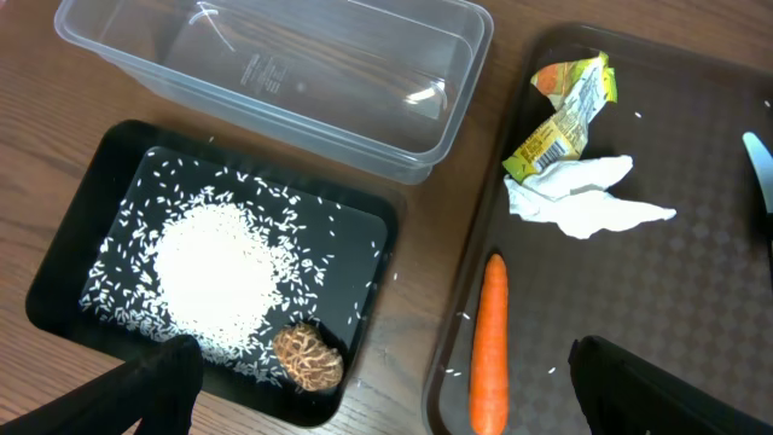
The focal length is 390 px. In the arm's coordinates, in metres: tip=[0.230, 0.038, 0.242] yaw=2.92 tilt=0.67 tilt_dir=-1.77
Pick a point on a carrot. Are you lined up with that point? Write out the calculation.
Carrot: at (489, 390)
Where the gripper would land if lowered straight down: (391, 317)
Error right in the picture ≈ 0.076 m
Error up in the picture ≈ -0.052 m
Picture right, in the arm's axes = (cos(yaw), sin(yaw)) = (cos(2.92), sin(2.92)) = (-0.976, 0.220)
Picture up, in the arm's axes = (-sin(yaw), cos(yaw)) = (-0.220, -0.976)
Move = error right × picture right + error up × picture up = 0.076 × (-0.976, 0.220) + (-0.052) × (-0.220, -0.976) = (-0.063, 0.067) m
New position = tip + move = (0.230, 0.038) + (-0.063, 0.067) = (0.167, 0.105) m
Distance to move = √((-0.063)² + 0.067²) = 0.092 m
Lined up (within 0.02 m)? 0.092 ≥ 0.02, so no
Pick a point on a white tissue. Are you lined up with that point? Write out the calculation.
White tissue: at (559, 197)
Where the gripper would land if lowered straight down: (391, 317)
Error right in the picture ≈ 0.139 m
Error up in the picture ≈ 0.100 m
Picture right, in the arm's axes = (cos(yaw), sin(yaw)) = (cos(2.92), sin(2.92)) = (-0.976, 0.220)
Picture up, in the arm's axes = (-sin(yaw), cos(yaw)) = (-0.220, -0.976)
Move = error right × picture right + error up × picture up = 0.139 × (-0.976, 0.220) + 0.100 × (-0.220, -0.976) = (-0.158, -0.067) m
New position = tip + move = (0.230, 0.038) + (-0.158, -0.067) = (0.072, -0.029) m
Distance to move = √((-0.158)² + (-0.067)²) = 0.172 m
Lined up (within 0.02 m)? 0.172 ≥ 0.02, so no
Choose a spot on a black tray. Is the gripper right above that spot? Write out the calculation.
Black tray: at (89, 222)
Where the gripper would land if lowered straight down: (391, 317)
Error right in the picture ≈ -0.269 m
Error up in the picture ≈ 0.078 m
Picture right, in the arm's axes = (cos(yaw), sin(yaw)) = (cos(2.92), sin(2.92)) = (-0.976, 0.220)
Picture up, in the arm's axes = (-sin(yaw), cos(yaw)) = (-0.220, -0.976)
Move = error right × picture right + error up × picture up = -0.269 × (-0.976, 0.220) + 0.078 × (-0.220, -0.976) = (0.245, -0.135) m
New position = tip + move = (0.230, 0.038) + (0.245, -0.135) = (0.475, -0.097) m
Distance to move = √(0.245² + (-0.135)²) = 0.280 m
Lined up (within 0.02 m)? 0.280 ≥ 0.02, so no
